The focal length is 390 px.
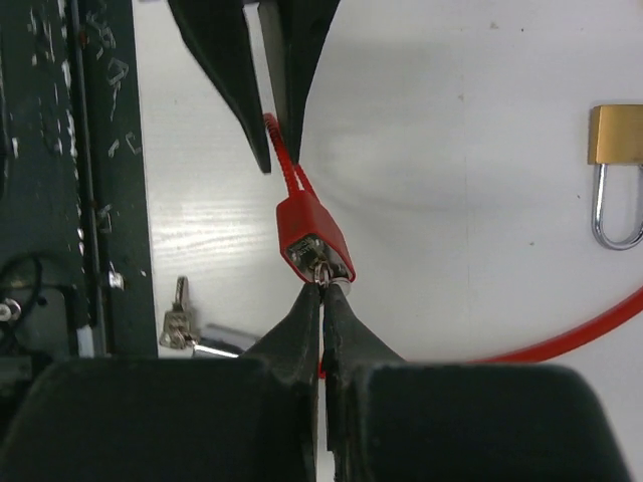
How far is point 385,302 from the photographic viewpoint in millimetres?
302

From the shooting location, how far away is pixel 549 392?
0.03m

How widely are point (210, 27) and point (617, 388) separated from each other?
0.40 meters

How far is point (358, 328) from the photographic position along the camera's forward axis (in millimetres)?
99

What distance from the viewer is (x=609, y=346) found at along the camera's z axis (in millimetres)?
328

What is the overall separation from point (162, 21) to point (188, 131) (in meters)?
0.08

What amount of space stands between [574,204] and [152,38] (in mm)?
345

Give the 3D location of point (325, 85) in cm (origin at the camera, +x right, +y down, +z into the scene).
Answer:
(0.0, -11.7, 28.8)

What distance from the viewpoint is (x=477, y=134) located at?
30.4 centimetres

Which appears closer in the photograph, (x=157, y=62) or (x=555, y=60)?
(x=157, y=62)

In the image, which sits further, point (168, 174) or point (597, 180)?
point (597, 180)

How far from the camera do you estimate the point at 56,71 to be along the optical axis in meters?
0.27

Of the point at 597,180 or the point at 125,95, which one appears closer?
the point at 125,95

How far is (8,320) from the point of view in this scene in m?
0.26

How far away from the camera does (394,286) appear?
0.30 meters

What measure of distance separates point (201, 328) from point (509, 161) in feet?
0.88

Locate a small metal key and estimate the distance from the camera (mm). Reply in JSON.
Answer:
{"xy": [322, 271], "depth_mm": 149}

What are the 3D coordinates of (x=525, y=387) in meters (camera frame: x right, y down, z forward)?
(0.017, 0.012, 0.033)
